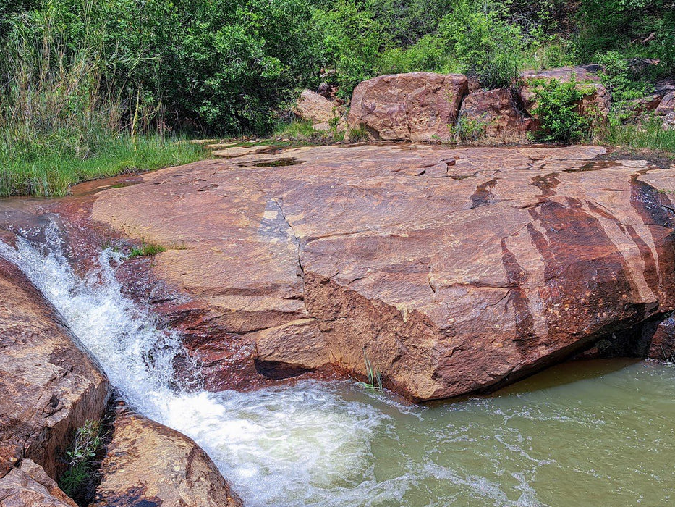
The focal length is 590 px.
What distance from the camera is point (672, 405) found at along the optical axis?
409cm

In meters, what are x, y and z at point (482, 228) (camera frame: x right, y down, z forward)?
(1.25, -0.22, 4.96)

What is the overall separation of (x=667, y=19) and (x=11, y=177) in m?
11.8

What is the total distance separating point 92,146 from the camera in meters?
8.14

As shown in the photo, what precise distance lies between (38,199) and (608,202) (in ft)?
18.8

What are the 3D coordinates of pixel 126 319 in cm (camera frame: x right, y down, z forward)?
(-163, 52, 483)

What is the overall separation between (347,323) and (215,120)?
812cm

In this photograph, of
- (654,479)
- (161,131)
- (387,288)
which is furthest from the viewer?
(161,131)

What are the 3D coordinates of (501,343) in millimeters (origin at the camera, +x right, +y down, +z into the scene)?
(1255, 685, 4387)

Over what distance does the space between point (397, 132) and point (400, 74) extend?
117 cm

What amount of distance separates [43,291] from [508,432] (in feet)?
12.0

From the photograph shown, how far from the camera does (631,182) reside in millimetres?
5570

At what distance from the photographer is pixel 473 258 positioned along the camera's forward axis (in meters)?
4.71

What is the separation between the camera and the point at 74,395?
128 inches

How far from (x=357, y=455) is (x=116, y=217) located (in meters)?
3.35

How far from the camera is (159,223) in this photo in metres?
5.63

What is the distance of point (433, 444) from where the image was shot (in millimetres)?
3862

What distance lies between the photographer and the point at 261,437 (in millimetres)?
4042

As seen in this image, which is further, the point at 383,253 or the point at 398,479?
the point at 383,253

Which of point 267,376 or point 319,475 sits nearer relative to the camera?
point 319,475

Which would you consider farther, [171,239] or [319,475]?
[171,239]

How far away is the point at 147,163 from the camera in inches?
311

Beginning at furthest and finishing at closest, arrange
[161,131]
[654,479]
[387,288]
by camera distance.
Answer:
1. [161,131]
2. [387,288]
3. [654,479]
